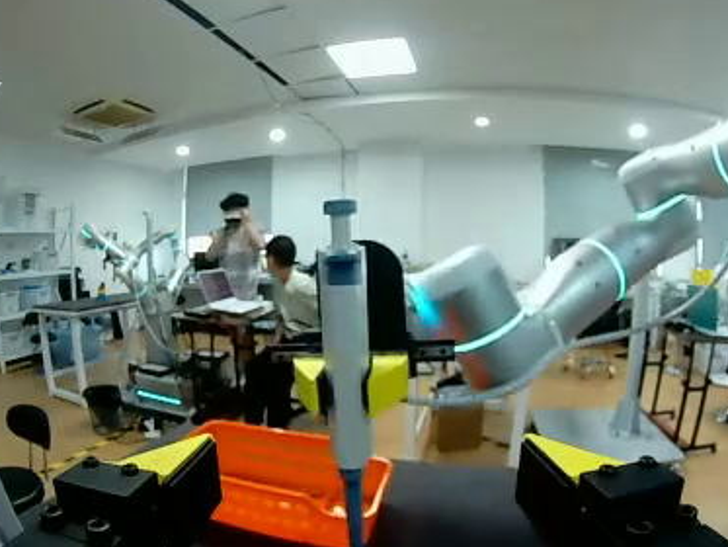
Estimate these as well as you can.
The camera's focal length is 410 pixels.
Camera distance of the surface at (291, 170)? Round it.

225 in.

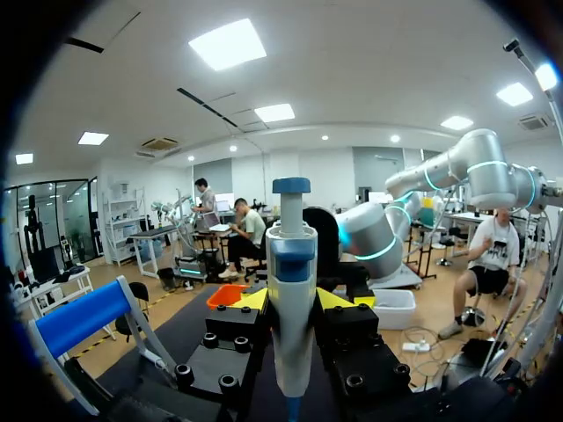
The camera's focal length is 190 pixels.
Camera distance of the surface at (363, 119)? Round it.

123 in.

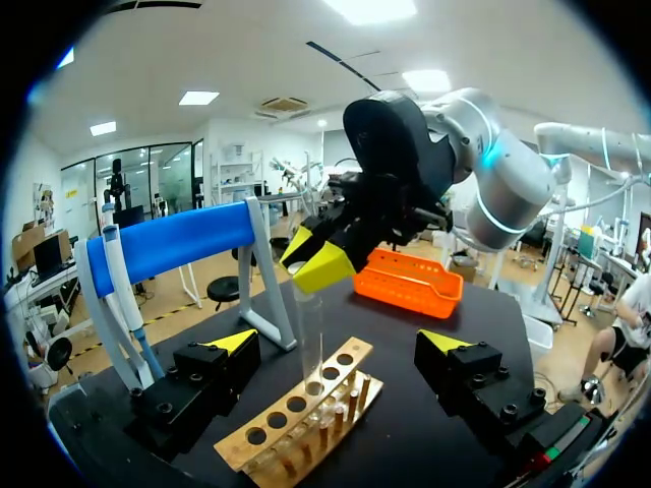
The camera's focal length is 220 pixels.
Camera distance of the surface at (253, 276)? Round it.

91 in.

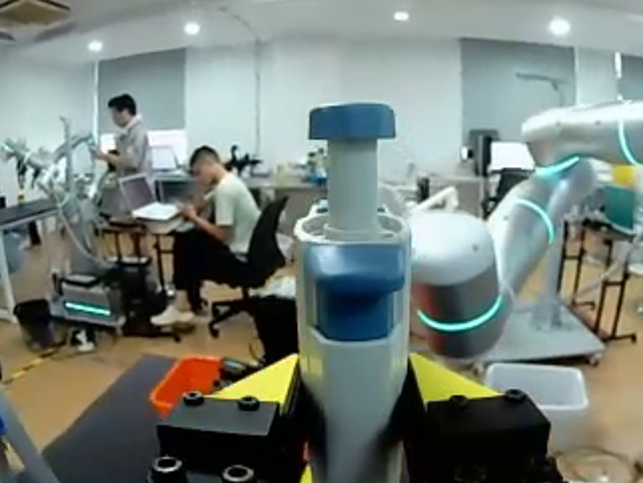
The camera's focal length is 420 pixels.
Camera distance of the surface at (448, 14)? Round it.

152 in.

